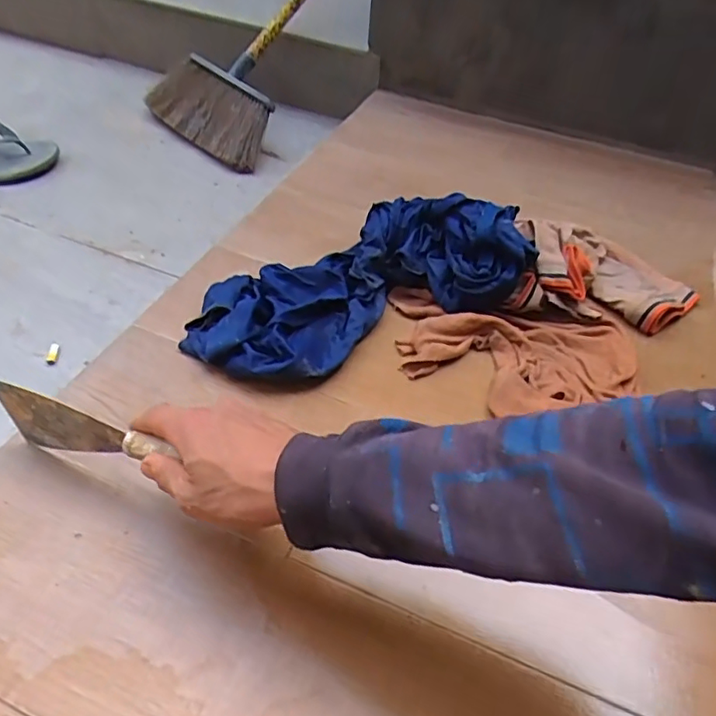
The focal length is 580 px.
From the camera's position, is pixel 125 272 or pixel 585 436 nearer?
pixel 585 436

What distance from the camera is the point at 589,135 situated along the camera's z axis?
913mm

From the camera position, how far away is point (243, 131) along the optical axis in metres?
0.916

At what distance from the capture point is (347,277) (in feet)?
1.984

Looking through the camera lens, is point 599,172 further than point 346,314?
Yes

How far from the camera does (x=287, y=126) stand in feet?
3.353

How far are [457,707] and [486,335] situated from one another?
32.4cm

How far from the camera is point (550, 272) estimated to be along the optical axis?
592mm

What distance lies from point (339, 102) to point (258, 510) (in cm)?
96.5

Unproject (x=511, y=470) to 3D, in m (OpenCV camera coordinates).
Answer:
(0.070, 0.052, 0.265)

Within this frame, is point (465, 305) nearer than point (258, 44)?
Yes

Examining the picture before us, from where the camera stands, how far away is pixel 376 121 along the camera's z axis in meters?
0.899

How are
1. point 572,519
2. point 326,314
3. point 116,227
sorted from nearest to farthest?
1. point 572,519
2. point 326,314
3. point 116,227

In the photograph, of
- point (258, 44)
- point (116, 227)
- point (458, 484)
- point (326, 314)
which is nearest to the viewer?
point (458, 484)

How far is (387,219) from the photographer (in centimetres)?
61.8

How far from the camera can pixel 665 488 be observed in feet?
0.775

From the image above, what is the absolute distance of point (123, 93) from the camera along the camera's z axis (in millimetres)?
1045

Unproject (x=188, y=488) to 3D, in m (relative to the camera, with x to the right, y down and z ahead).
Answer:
(-0.100, 0.077, 0.343)

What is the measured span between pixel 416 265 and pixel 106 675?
17.20 inches

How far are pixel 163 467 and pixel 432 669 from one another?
219mm

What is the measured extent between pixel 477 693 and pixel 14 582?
1.044 ft

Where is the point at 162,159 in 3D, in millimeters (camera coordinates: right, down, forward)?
(-320, -325, 950)

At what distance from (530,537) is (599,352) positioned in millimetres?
377
